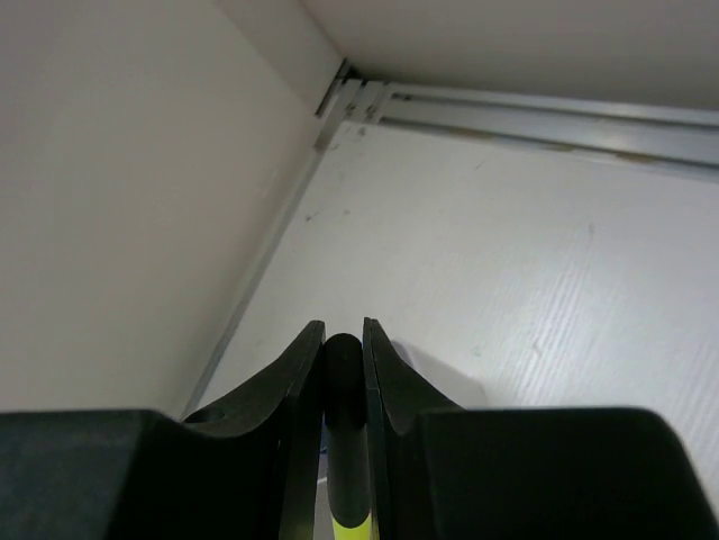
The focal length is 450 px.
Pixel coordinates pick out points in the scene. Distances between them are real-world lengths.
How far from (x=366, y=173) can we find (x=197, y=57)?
0.176 metres

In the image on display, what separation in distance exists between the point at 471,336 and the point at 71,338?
0.312 metres

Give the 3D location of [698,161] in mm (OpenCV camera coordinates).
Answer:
(229, -76, 298)

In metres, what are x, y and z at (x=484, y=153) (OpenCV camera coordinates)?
(0.104, -0.101, 0.375)

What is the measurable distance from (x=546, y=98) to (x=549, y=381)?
0.235 metres

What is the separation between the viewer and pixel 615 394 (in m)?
0.273

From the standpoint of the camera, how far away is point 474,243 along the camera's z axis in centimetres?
35.3

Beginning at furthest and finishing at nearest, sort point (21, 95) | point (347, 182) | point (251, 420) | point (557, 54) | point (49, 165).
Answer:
point (347, 182), point (557, 54), point (49, 165), point (21, 95), point (251, 420)

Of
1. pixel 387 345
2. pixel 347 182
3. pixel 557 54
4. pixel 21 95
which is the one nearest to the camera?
pixel 387 345

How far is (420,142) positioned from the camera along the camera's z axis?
0.412m

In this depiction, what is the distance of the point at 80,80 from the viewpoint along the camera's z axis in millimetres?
300

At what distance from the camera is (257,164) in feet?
1.444

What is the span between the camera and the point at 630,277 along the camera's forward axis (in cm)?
29.0

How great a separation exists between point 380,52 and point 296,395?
0.450 meters

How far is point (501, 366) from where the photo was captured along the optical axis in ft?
1.023

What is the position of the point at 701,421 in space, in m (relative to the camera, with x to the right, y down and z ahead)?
(0.193, 0.084, 0.249)

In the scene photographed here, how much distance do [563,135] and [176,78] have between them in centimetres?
31.3

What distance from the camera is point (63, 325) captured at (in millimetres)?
341

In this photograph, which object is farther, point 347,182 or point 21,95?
point 347,182

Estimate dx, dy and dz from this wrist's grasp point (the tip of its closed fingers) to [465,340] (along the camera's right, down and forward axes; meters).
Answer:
(0.083, 0.031, 0.181)

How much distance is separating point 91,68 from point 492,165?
307 mm

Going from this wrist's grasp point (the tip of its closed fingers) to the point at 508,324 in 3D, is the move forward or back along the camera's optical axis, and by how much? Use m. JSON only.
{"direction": "forward", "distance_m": 0.170}

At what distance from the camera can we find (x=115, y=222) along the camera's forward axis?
34.8 cm

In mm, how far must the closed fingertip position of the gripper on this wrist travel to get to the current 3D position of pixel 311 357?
42

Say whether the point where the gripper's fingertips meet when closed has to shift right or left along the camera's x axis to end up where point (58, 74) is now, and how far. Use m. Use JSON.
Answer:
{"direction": "left", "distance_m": 0.195}

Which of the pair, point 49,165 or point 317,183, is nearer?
point 49,165

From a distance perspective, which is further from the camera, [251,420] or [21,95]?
[21,95]
